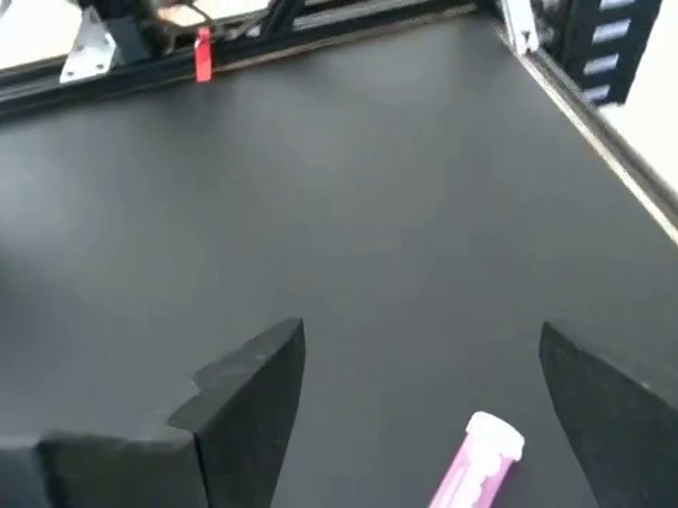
Find the depth of the pink bottle at (480, 457). (Unit: mm)
Close to 202 millimetres.
Find the depth of pixel (64, 394). (Unit: mm)
Close to 287 millimetres.
Find the depth of pixel (245, 206). (Unit: mm)
Close to 357 millimetres.
Find the depth of pixel (584, 443). (Unit: mm)
Close to 83 millimetres.
Find the depth of pixel (43, 79). (Unit: mm)
Close to 520 millimetres.
Find the depth of pixel (119, 40). (Unit: mm)
Close to 476 millimetres.
I'm trying to tell which is farther from the camera, pixel (156, 383) or pixel (252, 360).
My answer is pixel (156, 383).
